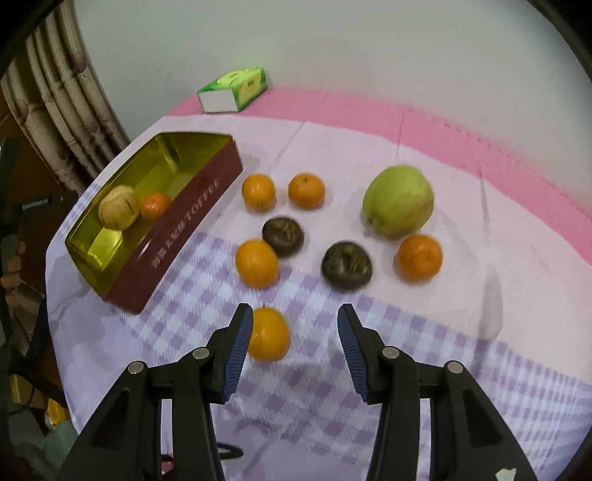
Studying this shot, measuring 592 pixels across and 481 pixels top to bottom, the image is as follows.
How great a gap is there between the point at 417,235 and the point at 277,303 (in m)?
0.13

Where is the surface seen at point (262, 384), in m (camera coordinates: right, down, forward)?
(-0.025, 0.103, 0.154)

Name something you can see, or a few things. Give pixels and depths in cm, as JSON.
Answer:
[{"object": "gold-lined tin", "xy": [185, 218], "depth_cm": 21.8}, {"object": "tan pear-like fruit", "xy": [118, 207], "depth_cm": 21.2}, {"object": "green mango", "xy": [398, 202], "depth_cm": 17.1}, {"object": "green tissue box", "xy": [235, 89], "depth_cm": 34.2}, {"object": "orange", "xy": [155, 205], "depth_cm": 22.3}]

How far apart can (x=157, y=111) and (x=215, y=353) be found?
917 millimetres

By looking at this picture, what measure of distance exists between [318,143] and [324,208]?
4.91 inches

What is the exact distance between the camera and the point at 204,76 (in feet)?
1.46

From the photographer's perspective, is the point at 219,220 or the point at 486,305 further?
the point at 219,220

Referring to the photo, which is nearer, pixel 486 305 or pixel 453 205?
pixel 486 305

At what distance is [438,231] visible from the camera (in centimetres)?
21.0

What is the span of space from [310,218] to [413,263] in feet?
0.36

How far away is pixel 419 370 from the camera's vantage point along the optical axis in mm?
68

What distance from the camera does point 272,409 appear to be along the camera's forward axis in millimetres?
144

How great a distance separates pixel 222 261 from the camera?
0.21 meters

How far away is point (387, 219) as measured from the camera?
181mm

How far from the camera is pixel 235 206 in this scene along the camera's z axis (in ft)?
0.81

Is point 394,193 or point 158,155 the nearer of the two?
point 394,193

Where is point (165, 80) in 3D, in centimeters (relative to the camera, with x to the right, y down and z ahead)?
(-40.6, -53.9, 47.9)

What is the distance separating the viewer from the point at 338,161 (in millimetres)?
273
